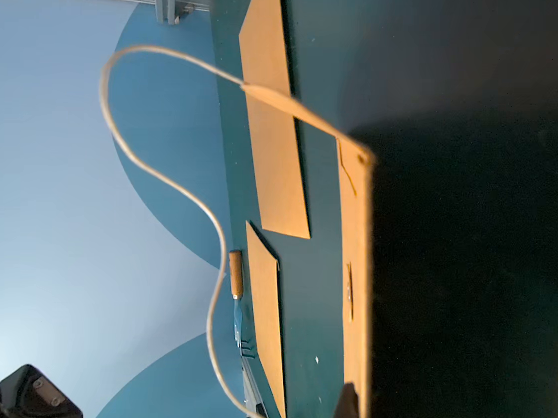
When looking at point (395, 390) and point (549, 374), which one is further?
point (395, 390)

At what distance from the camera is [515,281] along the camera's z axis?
0.099m

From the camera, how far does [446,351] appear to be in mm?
136

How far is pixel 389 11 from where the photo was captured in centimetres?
15.4

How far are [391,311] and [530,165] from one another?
0.110 meters

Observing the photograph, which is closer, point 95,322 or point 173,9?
point 173,9

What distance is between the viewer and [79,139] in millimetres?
753

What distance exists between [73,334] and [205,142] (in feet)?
1.482

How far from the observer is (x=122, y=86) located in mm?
744

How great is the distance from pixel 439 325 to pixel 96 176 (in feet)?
2.494

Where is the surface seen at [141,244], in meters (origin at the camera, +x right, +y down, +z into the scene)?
(-0.275, 0.070, 0.792)

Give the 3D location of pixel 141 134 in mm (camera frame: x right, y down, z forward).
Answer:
(-261, -139, 758)

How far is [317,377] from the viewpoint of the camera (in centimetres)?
31.5

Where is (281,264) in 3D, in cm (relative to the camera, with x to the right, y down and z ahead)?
(0.8, 5.9, 39.4)

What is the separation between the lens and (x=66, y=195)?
2.496ft

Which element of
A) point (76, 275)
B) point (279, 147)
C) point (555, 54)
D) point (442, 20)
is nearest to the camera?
point (555, 54)

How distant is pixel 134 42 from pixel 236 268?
45.4cm

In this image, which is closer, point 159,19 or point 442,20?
point 442,20

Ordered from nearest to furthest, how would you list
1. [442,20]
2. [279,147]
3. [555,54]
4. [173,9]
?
1. [555,54]
2. [442,20]
3. [279,147]
4. [173,9]

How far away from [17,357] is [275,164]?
2.346ft

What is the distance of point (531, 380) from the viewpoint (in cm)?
9.7

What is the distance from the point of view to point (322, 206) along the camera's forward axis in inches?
10.22
